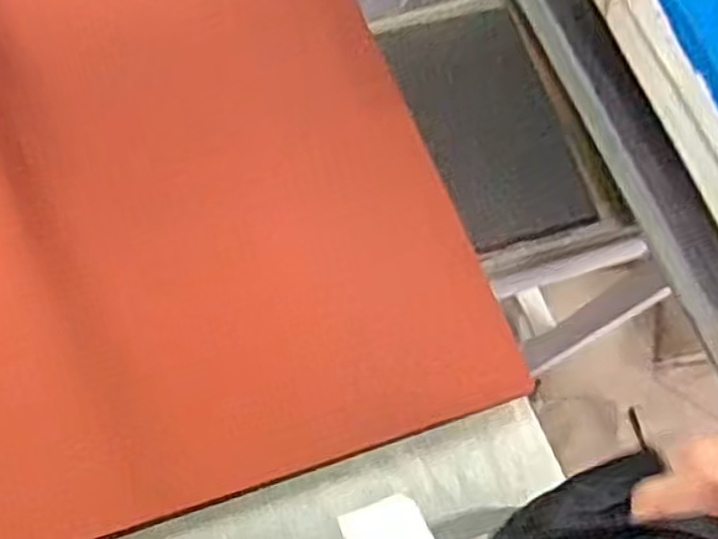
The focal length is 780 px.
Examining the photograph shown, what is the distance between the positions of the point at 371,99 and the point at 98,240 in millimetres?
226

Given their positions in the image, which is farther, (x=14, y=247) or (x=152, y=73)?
(x=152, y=73)

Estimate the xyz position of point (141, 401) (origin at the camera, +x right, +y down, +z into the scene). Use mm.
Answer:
(-139, 83, 478)

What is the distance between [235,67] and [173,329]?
21.3 cm

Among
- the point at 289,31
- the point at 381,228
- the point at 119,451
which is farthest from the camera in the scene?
the point at 289,31

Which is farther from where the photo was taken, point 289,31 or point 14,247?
point 289,31

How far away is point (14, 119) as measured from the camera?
0.532 metres

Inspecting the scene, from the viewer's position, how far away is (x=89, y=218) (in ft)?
1.695

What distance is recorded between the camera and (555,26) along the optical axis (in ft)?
2.319

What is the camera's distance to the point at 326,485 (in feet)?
1.632

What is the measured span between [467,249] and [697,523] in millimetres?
303

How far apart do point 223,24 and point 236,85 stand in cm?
5.5

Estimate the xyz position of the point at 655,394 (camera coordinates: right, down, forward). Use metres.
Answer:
(0.508, 0.235, 1.535)

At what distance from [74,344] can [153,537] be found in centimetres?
13.3

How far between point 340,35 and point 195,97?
11.9 centimetres

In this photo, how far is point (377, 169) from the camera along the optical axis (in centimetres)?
58.0

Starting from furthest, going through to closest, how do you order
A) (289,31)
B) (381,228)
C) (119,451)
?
(289,31) → (381,228) → (119,451)

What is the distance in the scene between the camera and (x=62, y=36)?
22.59 inches

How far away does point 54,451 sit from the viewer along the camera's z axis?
1.477ft

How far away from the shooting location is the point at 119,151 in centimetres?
55.1

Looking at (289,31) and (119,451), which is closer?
(119,451)

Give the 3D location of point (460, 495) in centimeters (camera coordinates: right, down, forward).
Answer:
(6.3, 14.9, 52.4)

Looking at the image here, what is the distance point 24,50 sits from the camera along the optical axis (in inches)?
21.98
